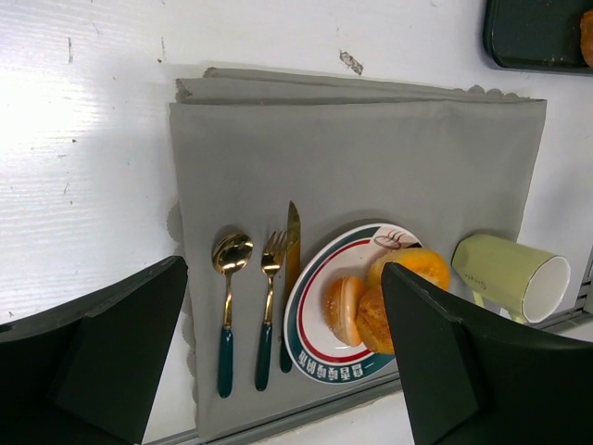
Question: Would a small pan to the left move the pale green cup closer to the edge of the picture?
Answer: Yes.

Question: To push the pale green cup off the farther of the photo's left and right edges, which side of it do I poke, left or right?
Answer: Right.

